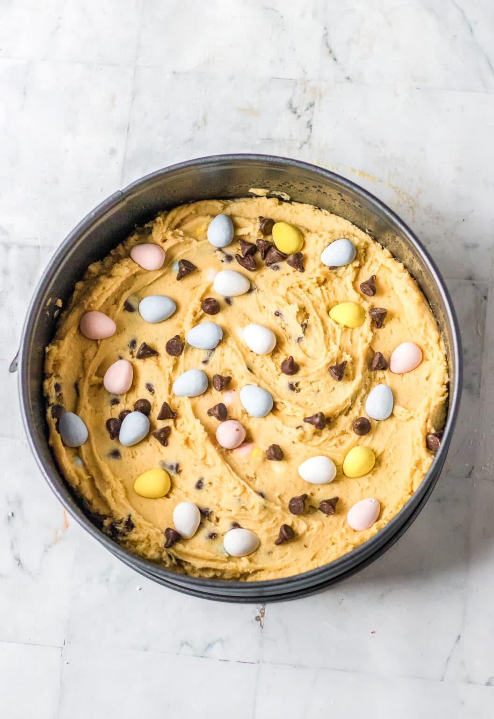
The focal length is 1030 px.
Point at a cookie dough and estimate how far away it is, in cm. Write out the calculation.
Pixel: (291, 395)
Edge pixels: (50, 433), (444, 352)
Apparent size = sqrt((444 - 50)^2 + (433 - 352)^2) = 402 px
Real size ≈ 22.4 cm
Distance = focal length * real size / apparent size = 1030 * 22.4 / 402 = 57.4 cm
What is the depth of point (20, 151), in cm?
62.8
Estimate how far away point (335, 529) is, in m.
0.563
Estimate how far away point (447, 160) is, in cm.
62.2
